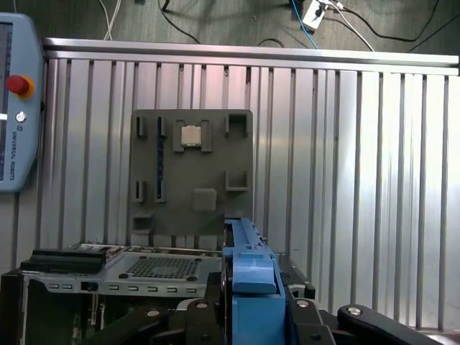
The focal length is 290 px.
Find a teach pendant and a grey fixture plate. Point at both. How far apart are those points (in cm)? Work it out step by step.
Teach pendant: pixel (16, 108), depth: about 46.4 cm
Grey fixture plate: pixel (191, 177), depth: about 49.1 cm
Difference in the image plane: about 30.7 cm
Depth difference = 49.1 - 46.4 = 2.7 cm
Straight-line distance = sqrt(difference in the image plane^2 + depth difference^2) = sqrt(30.7^2 + 2.7^2) = 30.8 cm
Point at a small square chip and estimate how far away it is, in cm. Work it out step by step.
Pixel: (191, 134)
Opposite edges: (191, 125), (191, 146)
Size in the image = 146 - 125 = 21 px
True size: about 3.5 cm
Distance = focal length * true size / size in the image = 290 * 3.5 / 21 = 48.3 cm
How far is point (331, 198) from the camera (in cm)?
50.6
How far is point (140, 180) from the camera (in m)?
0.476
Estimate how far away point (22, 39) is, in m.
0.466
